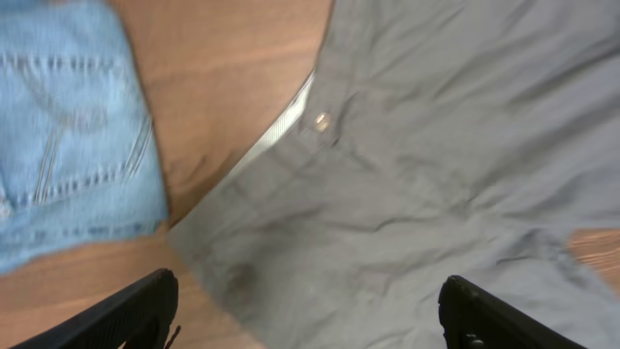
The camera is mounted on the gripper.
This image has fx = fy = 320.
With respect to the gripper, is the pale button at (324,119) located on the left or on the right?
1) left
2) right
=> 2) right
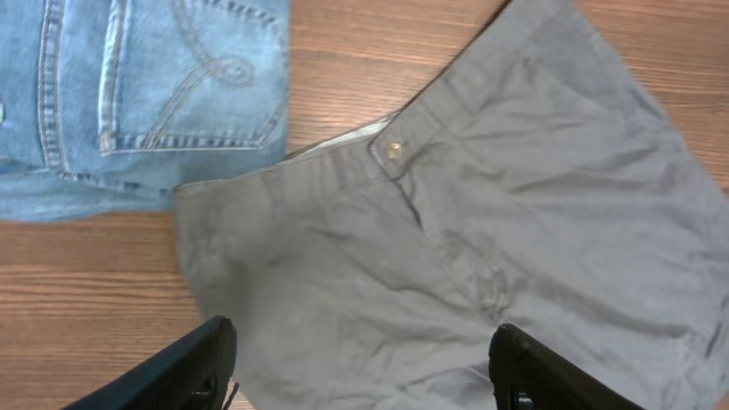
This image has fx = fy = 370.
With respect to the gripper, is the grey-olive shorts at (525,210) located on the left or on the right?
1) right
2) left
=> 1) right
